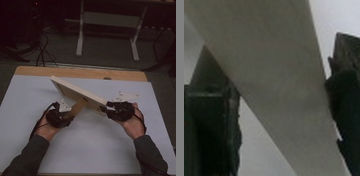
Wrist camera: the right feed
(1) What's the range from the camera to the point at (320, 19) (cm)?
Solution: It's 29.7 centimetres away.
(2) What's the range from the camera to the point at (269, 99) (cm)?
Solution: It's 9.0 centimetres away.
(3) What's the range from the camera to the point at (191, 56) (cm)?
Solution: It's 26.7 centimetres away.
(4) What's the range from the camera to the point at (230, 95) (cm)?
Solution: It's 8.0 centimetres away.
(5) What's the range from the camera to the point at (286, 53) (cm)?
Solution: It's 7.6 centimetres away.
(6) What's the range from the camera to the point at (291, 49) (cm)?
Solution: It's 7.6 centimetres away.
